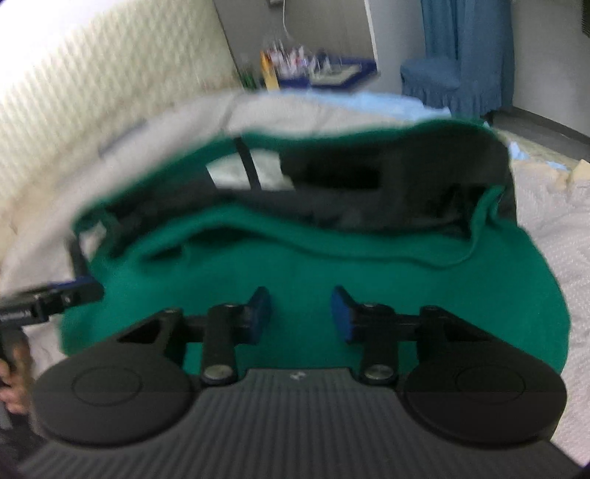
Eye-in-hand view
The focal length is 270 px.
Query: whats closer to the camera the point at 111,185 or the point at 170,102
Result: point at 111,185
Query: Work out how far the point at 250,18 is from the camera's viewpoint. Measure in cm.
Result: 96.0
Query: Who is nearer to the camera, the point at 373,116 or the point at 102,62?
Result: point at 373,116
Query: Depth-wise, the point at 528,199 or the point at 137,44: which comes first?
Result: point at 528,199
Query: need distance the point at 250,18 to the point at 137,44
Measure in cm.
Result: 56.5
Query: Could you tell me how far apart the point at 373,116 and the point at 528,199 really are (cm)?
Result: 32.2
